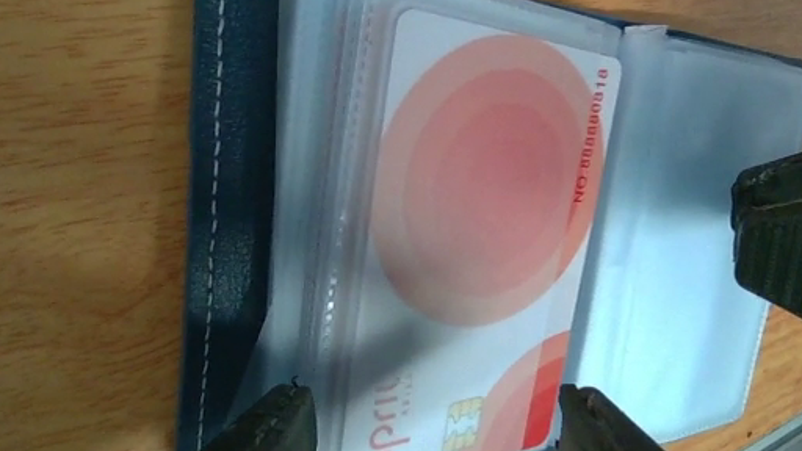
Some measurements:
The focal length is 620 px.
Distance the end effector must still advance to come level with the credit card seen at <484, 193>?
~27 millimeters.
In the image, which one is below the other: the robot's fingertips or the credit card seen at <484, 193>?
The robot's fingertips.
